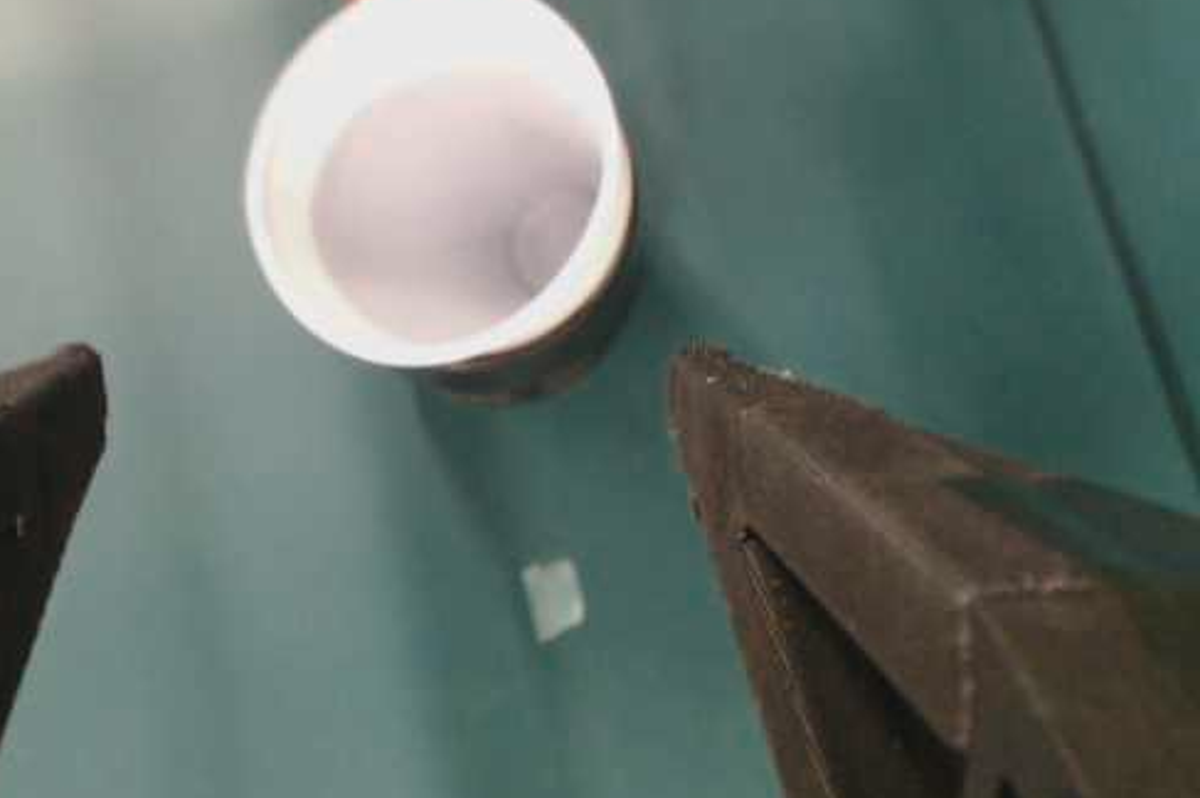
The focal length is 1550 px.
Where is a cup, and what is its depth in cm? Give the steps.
Location: (442, 190)
Opposite edges: (263, 111), (633, 241)
Apparent span = sqrt((633 - 263)^2 + (241 - 111)^2) = 392 px
True span ≈ 8.4 cm
Depth = focal length * true span / apparent span = 1550 * 8.4 / 392 = 33.2 cm
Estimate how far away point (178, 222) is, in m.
0.420
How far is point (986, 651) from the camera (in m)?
0.067
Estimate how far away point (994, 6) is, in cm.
39.5
